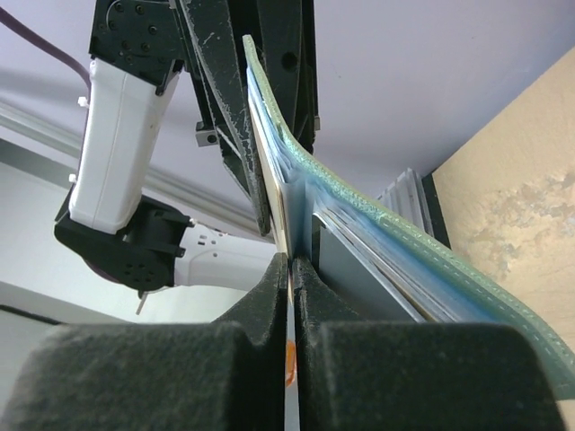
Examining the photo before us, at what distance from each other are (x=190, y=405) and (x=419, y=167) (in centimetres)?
69.5

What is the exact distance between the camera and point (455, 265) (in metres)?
0.089

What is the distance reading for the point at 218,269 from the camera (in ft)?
1.366

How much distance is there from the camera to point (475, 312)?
8.6cm

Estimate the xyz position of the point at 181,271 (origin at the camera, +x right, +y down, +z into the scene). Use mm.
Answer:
(-129, 59, 405)

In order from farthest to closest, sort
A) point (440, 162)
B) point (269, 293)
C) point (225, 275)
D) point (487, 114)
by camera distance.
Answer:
1. point (440, 162)
2. point (487, 114)
3. point (225, 275)
4. point (269, 293)

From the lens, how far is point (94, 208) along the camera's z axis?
1.166ft

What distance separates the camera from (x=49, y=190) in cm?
277.3

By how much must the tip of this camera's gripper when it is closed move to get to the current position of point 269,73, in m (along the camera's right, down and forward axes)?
(-0.011, -0.087, 0.020)

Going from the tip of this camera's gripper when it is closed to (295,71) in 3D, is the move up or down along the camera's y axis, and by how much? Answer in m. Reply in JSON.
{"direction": "up", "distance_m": 0.088}

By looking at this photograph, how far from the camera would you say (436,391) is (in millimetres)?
30

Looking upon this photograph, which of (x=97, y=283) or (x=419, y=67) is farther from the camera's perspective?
(x=97, y=283)

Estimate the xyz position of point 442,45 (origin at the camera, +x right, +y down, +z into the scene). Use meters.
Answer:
(0.216, -0.254, 0.506)

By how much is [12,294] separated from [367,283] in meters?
3.038

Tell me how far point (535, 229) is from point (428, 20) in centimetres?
31.4

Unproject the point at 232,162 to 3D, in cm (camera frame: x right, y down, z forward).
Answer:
(-3.8, -3.6, 21.9)

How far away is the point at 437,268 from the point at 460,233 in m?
0.453

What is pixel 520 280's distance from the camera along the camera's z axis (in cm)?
38.6

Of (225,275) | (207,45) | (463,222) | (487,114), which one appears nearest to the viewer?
(207,45)

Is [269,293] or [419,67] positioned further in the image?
[419,67]

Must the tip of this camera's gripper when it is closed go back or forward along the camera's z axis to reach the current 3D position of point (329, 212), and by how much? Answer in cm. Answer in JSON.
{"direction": "back", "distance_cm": 3.4}

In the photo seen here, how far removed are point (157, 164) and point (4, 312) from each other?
8.433ft

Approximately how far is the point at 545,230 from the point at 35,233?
3.066 metres

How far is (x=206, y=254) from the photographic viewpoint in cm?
41.1

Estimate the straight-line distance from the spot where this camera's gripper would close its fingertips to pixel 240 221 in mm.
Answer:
644

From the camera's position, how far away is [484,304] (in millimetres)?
84

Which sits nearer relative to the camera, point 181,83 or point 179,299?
point 181,83
